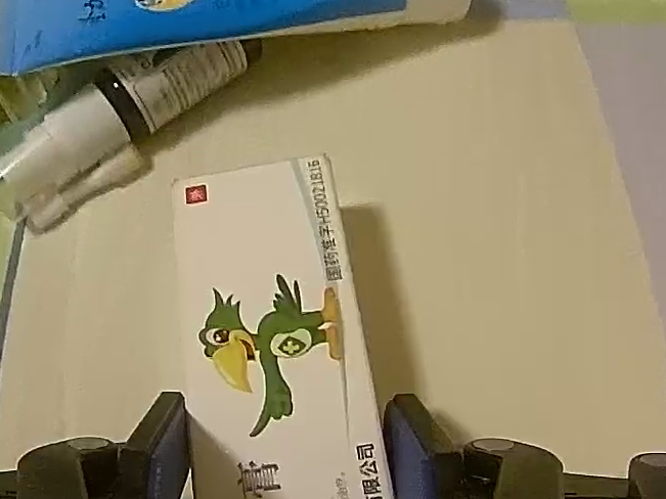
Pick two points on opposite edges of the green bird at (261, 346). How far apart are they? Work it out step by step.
True size: about 2.5 cm
Endpoints: (218, 371), (337, 303)
Size in pixels = sqrt((337 - 218)^2 + (371 - 303)^2) = 137 px
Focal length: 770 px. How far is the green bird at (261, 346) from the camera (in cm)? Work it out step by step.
Distance from the camera = focal length * true size / size in pixels = 770 * 2.5 / 137 = 14.1 cm
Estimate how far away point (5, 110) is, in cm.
20.7
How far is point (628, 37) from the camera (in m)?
0.224
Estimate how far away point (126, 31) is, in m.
0.202
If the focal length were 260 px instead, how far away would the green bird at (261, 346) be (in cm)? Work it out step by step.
Distance from the camera = focal length * true size / size in pixels = 260 * 2.5 / 137 = 4.7 cm
